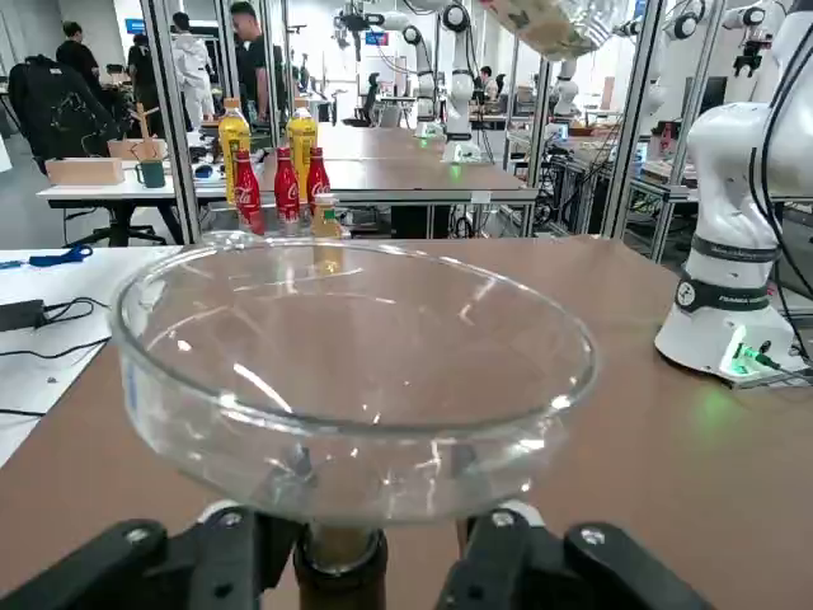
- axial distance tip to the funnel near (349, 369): 43 mm
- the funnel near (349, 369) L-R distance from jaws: left: 16 mm
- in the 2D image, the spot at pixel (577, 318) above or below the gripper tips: above
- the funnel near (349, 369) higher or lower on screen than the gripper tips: higher
